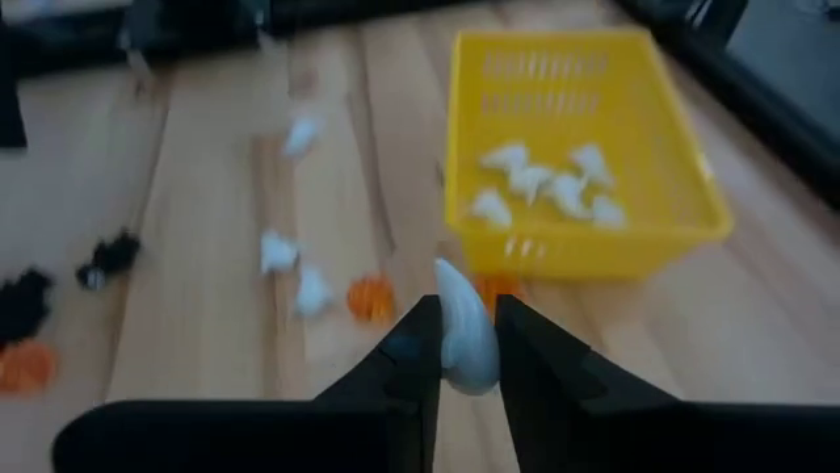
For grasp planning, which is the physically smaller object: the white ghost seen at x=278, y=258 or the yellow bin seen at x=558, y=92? white ghost
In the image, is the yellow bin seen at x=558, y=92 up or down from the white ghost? up
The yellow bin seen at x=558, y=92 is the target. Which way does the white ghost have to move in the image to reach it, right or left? right
